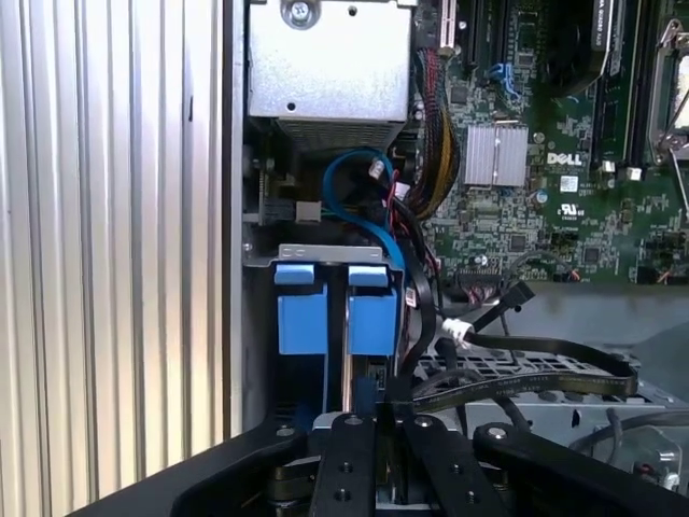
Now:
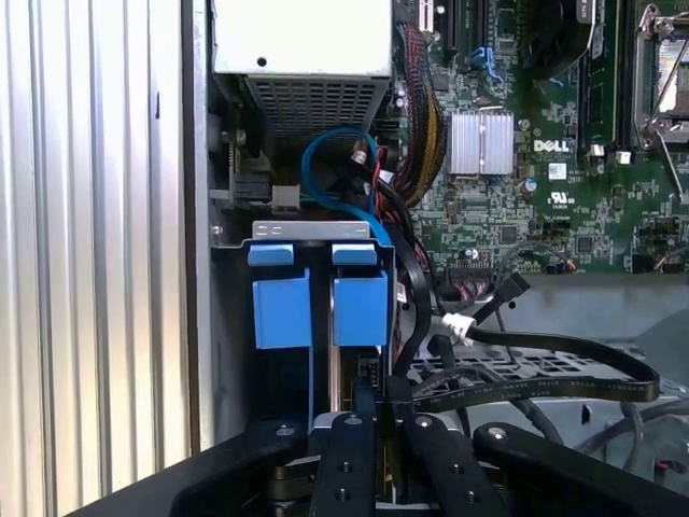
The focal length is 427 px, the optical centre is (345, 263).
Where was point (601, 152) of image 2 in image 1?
[612, 168]
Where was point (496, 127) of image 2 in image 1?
[511, 141]
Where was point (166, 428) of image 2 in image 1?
[193, 406]
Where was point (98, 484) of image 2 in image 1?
[133, 452]
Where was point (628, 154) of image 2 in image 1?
[638, 171]
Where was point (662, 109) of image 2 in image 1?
[678, 125]
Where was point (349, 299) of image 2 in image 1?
[362, 315]
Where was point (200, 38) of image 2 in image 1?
[238, 87]
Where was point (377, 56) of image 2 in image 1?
[394, 104]
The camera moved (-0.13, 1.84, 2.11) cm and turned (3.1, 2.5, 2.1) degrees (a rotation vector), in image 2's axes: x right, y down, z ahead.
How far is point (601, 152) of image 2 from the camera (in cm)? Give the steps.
Same point in image 1: (612, 168)
Lens distortion: small
With the camera's turn undone = (612, 168) rotated by (-3.1, -2.5, -2.1) degrees = (581, 185)
Parallax in y = 185 − 152 = 33 px
Pixels from centre = 185 − 263 = -78 px
Depth = (focal length × move down − pixels from centre × move ahead) / parallax = (427 × 1.84 − (-78) × 2.11) / 33 = (785.68 − (-164.58)) / 33 = 950.26 / 33 = 28.8 cm
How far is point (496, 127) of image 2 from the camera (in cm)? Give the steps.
Same point in image 1: (511, 141)
Lens distortion: small
With the camera's turn undone = (511, 141) rotated by (-3.1, -2.5, -2.1) degrees = (484, 162)
Parallax in y = 162 − 127 = 35 px
Pixels from centre = 162 − 263 = -101 px
Depth = (focal length × move down − pixels from centre × move ahead) / parallax = (427 × 1.84 − (-101) × 2.11) / 35 = (785.68 − (-213.11)) / 35 = 998.79 / 35 = 28.5 cm
